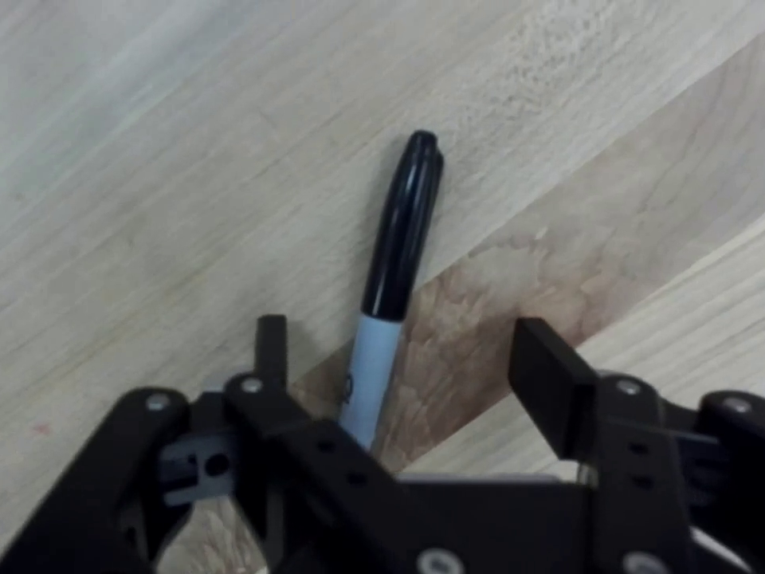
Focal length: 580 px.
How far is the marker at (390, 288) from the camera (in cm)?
15.5
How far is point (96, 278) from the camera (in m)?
0.168
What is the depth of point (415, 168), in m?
0.153
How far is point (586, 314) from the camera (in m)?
0.170
